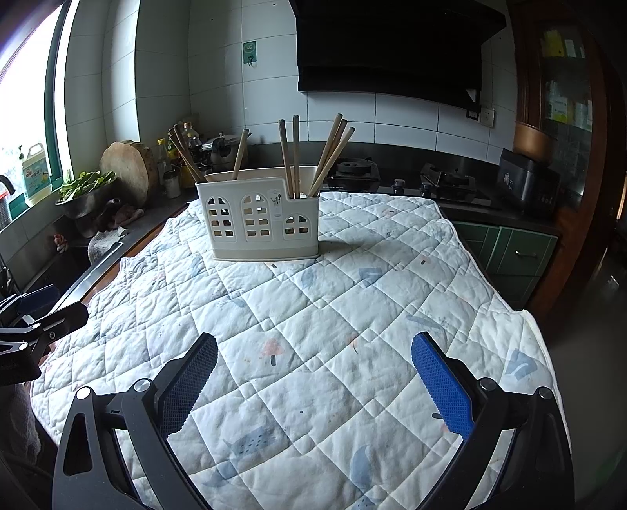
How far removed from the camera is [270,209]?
0.353 meters

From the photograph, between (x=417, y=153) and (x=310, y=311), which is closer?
(x=310, y=311)

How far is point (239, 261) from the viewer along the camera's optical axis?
407mm

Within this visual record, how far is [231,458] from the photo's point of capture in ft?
0.507

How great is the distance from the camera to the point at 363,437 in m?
0.173

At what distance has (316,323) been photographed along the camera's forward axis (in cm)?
29.1

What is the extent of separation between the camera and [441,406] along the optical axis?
0.227 ft

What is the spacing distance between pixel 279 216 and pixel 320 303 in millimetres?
145

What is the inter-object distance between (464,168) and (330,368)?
1.274m

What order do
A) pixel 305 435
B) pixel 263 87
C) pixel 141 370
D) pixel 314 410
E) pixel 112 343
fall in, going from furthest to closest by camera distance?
1. pixel 263 87
2. pixel 112 343
3. pixel 141 370
4. pixel 314 410
5. pixel 305 435

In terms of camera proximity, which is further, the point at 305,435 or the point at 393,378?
the point at 393,378

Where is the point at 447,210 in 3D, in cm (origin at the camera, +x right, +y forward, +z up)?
(43.9, 68.3, 18.4)

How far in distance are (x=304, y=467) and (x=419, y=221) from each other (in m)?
0.529

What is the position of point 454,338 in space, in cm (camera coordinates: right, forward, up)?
(17.7, 25.4, -8.9)

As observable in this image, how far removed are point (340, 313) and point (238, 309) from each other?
0.136 m

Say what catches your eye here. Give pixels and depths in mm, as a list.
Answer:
- cream utensil holder (261, 220): 365 mm

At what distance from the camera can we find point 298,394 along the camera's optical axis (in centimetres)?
21.3

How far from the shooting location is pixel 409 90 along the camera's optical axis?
0.820 meters
